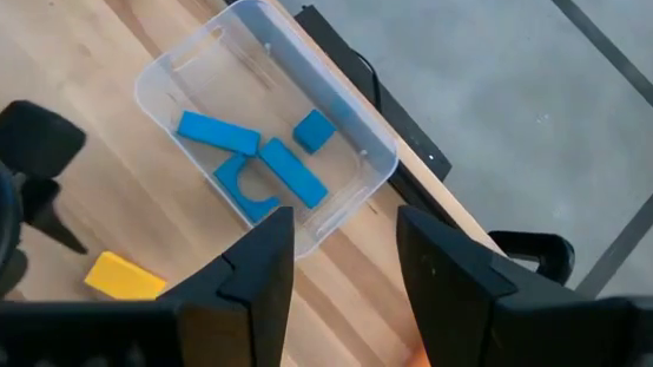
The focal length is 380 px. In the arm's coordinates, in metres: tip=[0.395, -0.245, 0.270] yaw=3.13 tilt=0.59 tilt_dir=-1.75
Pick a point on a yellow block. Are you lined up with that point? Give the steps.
Yellow block: at (116, 277)
Going straight down, the gripper lands at: (293, 235)
Error right in the image ≈ -0.157 m
Error up in the image ≈ -0.039 m
Image right, in the arm's axes = (cos(yaw), sin(yaw)) = (cos(3.13), sin(3.13)) = (-1.000, 0.012)
Image up, in the arm's axes = (-sin(yaw), cos(yaw)) = (-0.012, -1.000)
Move = error right × image right + error up × image up = -0.157 × (-1.000, 0.012) + (-0.039) × (-0.012, -1.000) = (0.157, 0.037) m
Target = tip + move = (0.395, -0.245) + (0.157, 0.037) = (0.552, -0.208) m
Length of the move = √(0.157² + 0.037²) = 0.161 m
Lined up (within 0.02 m)? 0.161 ≥ 0.02, so no
